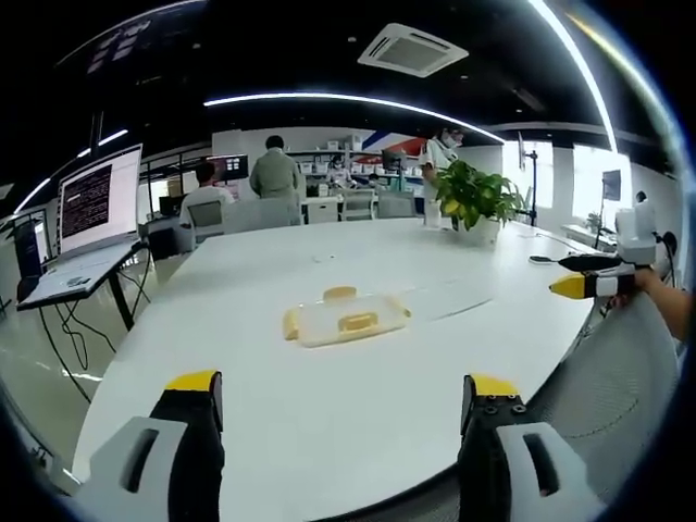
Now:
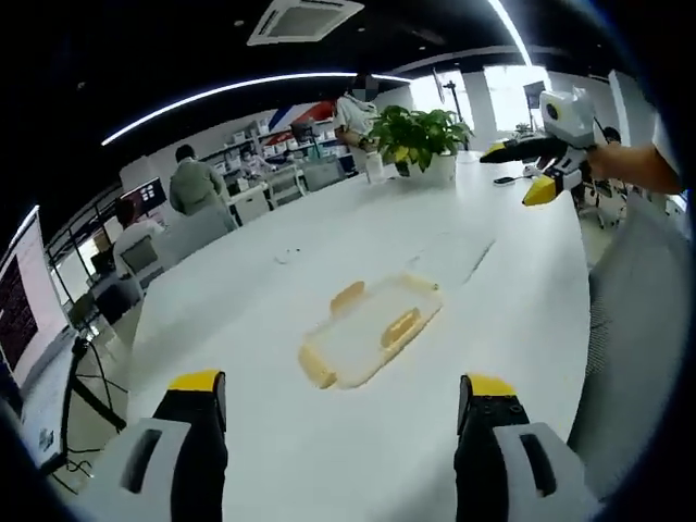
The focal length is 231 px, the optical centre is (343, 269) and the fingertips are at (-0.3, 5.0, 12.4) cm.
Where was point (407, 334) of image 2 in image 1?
[360, 329]
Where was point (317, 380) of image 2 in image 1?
[285, 333]
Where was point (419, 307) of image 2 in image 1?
[378, 314]
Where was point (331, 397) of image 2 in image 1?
[287, 346]
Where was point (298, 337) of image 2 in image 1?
[292, 307]
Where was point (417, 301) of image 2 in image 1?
[383, 313]
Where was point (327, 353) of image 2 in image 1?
[300, 320]
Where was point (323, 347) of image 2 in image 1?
[300, 315]
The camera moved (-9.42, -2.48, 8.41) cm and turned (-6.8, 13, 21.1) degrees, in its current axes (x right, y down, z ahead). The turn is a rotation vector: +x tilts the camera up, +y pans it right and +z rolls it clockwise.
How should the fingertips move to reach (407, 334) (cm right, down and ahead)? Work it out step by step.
Same point in image 1: (360, 329)
Lens distortion: small
With the camera's turn undone = (360, 329) rotated by (6.8, -13, -21.1) degrees = (324, 301)
Shift in x = 324 - 407 = -83 px
Pixels from centre = 324 - 343 = -19 px
Depth = (focal length * move right - pixels from centre * move ahead) / shift = (231 * (-9.42) - (-19) * 8.41) / (-83) = (-2176.02 - (-159.79)) / (-83) = -2016.23 / (-83) = 24.3 cm
Right of the camera ~ 7.1 cm
Down from the camera ~ 7.2 cm
Offset = (right, down, depth) - fingertips = (7.1, 7.2, 24.3) - (-0.3, 5.0, 12.4) = (7.4, 2.2, 11.9) cm
Between the fingers? no
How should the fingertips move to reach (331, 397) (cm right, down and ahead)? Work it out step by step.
Same point in image 1: (287, 346)
Lens distortion: noticeable, but triangulation still works here
With the camera's turn undone = (287, 346) rotated by (6.8, -13, -21.1) degrees = (261, 346)
Shift in x = 261 - 331 = -70 px
Pixels from centre = 261 - 343 = -82 px
Depth = (focal length * move right - pixels from centre * move ahead) / shift = (231 * (-9.42) - (-82) * 8.41) / (-70) = (-2176.02 - (-689.62)) / (-70) = -1486.4 / (-70) = 21.2 cm
Right of the camera ~ -1.3 cm
Down from the camera ~ 13.1 cm
Offset = (right, down, depth) - fingertips = (-1.3, 13.1, 21.2) - (-0.3, 5.0, 12.4) = (-1.0, 8.1, 8.8) cm
Between the fingers? no
